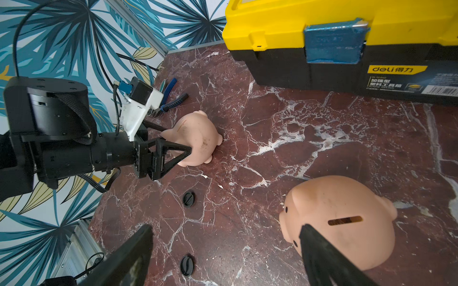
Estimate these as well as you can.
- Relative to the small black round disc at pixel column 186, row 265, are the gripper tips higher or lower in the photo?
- higher
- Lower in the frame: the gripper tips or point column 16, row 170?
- the gripper tips
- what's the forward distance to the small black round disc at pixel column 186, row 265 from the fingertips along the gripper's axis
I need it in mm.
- 132 millimeters
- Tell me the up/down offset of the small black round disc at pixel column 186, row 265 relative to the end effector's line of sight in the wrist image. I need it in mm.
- down 286 millimeters
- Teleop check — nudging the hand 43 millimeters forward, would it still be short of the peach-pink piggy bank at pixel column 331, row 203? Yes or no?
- yes
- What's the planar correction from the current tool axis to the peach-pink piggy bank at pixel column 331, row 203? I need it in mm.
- right 119 millimeters, down 52 millimeters
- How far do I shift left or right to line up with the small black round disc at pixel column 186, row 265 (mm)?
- left 83 millimeters
